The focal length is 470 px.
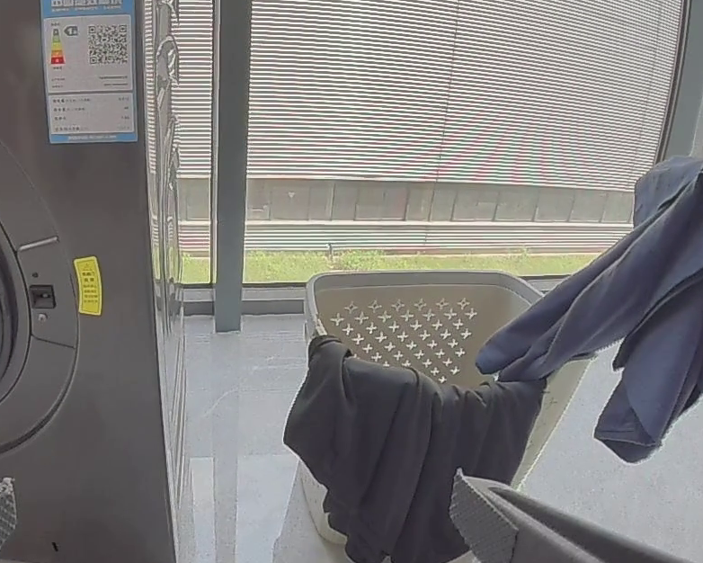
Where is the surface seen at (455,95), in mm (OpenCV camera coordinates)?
(291, -483, 1211)

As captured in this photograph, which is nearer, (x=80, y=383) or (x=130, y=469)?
(x=80, y=383)

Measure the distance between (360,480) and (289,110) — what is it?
87.6 cm

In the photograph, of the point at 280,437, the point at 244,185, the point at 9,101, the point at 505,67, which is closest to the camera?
the point at 9,101

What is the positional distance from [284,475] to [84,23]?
2.455 feet

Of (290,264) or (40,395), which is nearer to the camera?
(40,395)

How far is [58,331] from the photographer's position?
1.172 ft

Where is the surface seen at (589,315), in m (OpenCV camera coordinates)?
(0.263, 0.038, 0.509)

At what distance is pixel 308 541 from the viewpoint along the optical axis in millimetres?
680

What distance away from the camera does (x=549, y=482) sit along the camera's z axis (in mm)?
864

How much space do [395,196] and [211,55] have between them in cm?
63.1

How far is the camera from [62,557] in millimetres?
510

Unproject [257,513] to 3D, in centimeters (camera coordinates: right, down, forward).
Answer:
(-13.7, 37.9, 71.0)

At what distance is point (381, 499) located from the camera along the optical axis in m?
0.532

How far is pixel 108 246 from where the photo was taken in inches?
13.05

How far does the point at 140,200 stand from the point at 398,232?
3.579ft

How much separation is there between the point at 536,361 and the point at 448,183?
0.834 m

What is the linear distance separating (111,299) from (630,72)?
1.638m

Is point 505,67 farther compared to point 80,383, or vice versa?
point 505,67

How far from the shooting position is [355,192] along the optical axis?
4.141ft

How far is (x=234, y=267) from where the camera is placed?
1.073 metres

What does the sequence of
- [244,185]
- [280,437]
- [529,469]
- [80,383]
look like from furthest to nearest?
[244,185] → [280,437] → [529,469] → [80,383]

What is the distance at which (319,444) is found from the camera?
515mm
